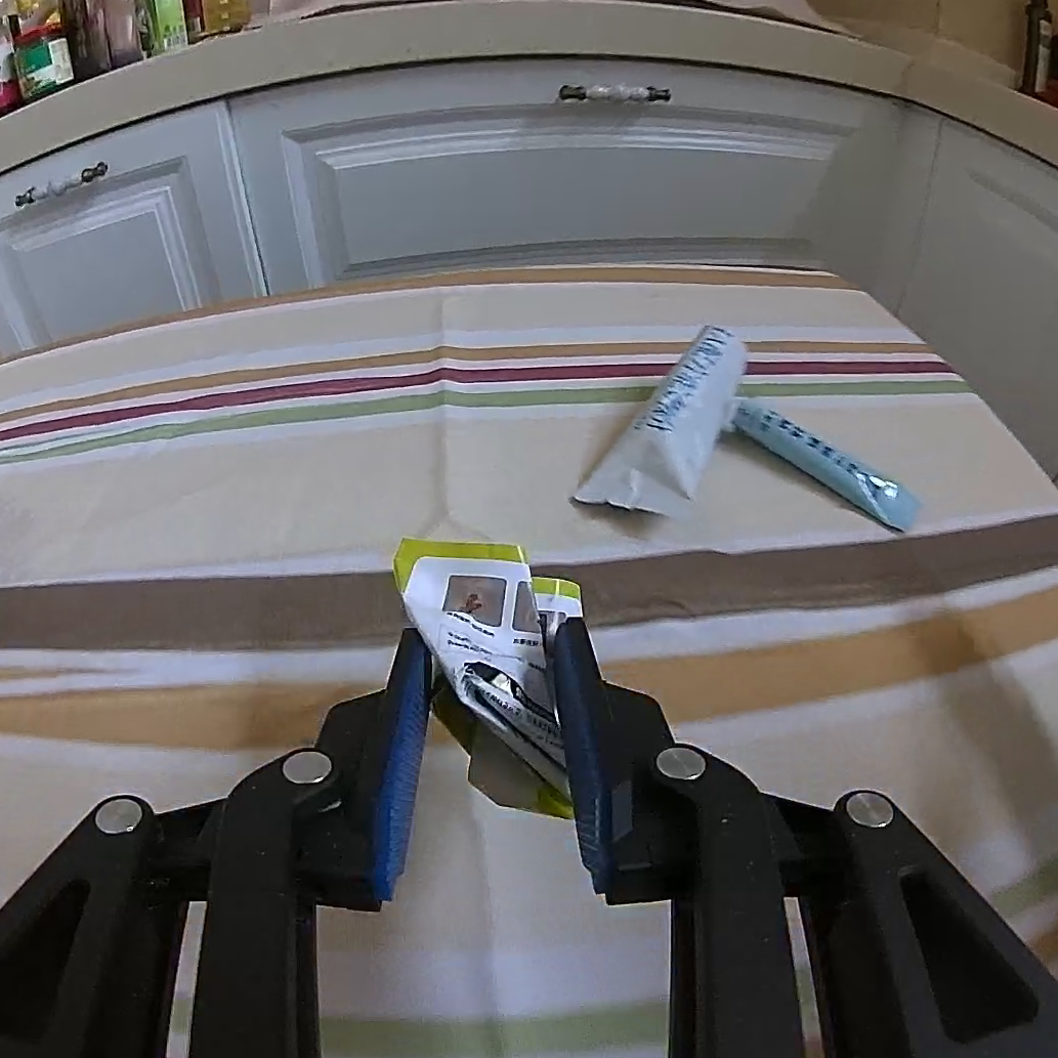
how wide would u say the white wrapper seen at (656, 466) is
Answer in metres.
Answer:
0.031 metres
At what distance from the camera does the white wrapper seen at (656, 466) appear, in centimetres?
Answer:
21.7 centimetres
